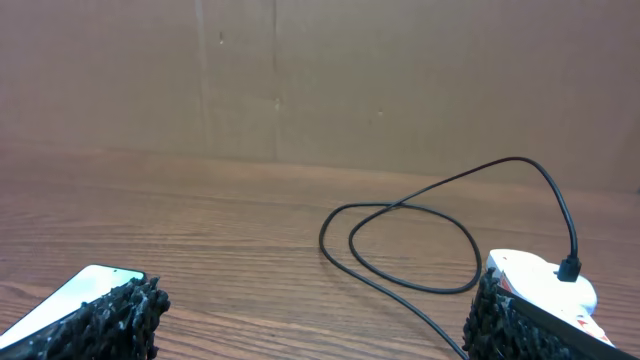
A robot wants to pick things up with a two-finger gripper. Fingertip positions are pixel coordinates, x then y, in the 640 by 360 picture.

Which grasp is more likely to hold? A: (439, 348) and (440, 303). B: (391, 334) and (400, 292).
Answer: B

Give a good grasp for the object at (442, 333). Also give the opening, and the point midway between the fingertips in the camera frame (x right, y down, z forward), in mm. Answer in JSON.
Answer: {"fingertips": [[341, 303], [382, 280]], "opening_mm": 58, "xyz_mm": [47, 116, 336]}

